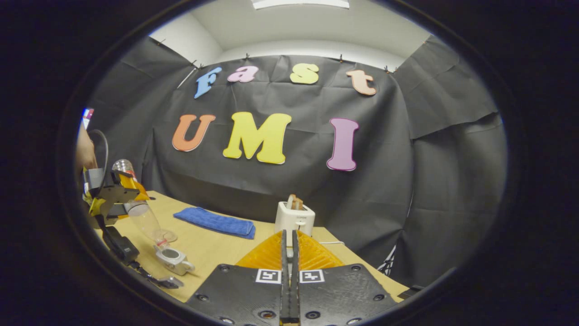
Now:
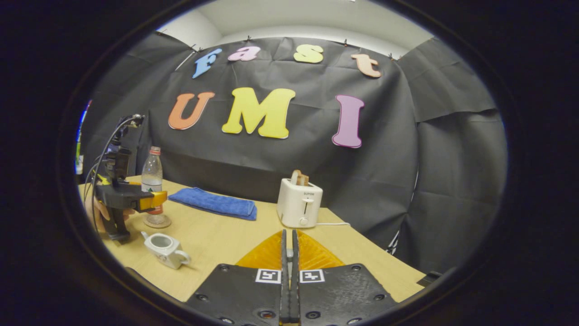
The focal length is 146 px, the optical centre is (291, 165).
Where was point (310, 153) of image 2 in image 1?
[306, 176]
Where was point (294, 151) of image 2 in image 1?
[290, 176]
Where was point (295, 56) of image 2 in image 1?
[291, 77]
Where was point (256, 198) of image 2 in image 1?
[255, 219]
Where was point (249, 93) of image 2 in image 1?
[247, 118]
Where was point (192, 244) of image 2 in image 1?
[195, 257]
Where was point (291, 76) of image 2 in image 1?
[287, 100]
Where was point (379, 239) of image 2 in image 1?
[374, 255]
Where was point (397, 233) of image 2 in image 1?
[394, 247]
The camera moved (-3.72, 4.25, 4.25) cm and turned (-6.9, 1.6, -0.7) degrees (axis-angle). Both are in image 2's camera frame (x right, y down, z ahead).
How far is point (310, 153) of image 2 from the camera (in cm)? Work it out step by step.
Same point in image 1: (306, 176)
Lens distortion: small
Without the rotation = (306, 176) rotated by (6.9, -1.6, 0.7) degrees = (302, 159)
Shift in x = 302 − 310 = -8 px, too small to triangulate
Depth by eye ≈ 68.6 cm
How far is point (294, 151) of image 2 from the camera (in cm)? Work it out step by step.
Same point in image 1: (290, 176)
Lens distortion: small
Without the rotation = (290, 176) rotated by (6.9, -1.6, 0.7) degrees = (286, 158)
Shift in x = 286 − 294 = -8 px, too small to triangulate
Depth by eye ≈ 68.4 cm
